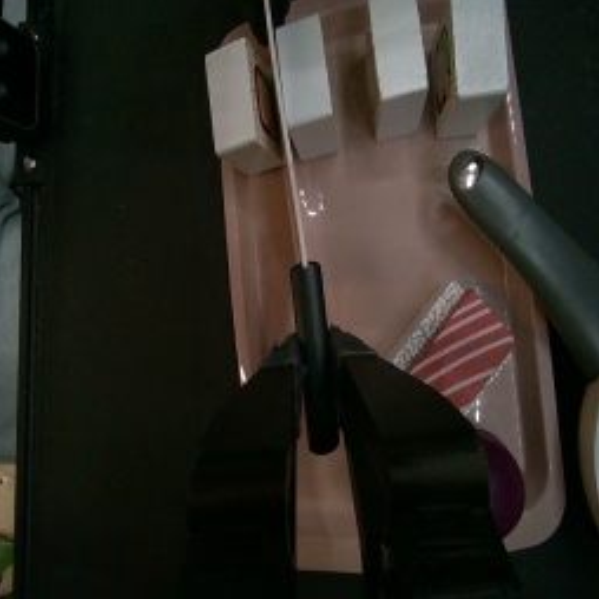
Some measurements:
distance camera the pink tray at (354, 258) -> The camera is 191 millimeters from the pink tray at (354, 258).
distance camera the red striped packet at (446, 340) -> The camera is 158 millimeters from the red striped packet at (446, 340).
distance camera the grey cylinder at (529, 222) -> The camera is 153 millimeters from the grey cylinder at (529, 222).
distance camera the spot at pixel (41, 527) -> The camera is 222 millimeters from the spot at pixel (41, 527).
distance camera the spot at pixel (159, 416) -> The camera is 215 millimeters from the spot at pixel (159, 416).
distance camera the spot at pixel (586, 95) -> The camera is 180 millimeters from the spot at pixel (586, 95).
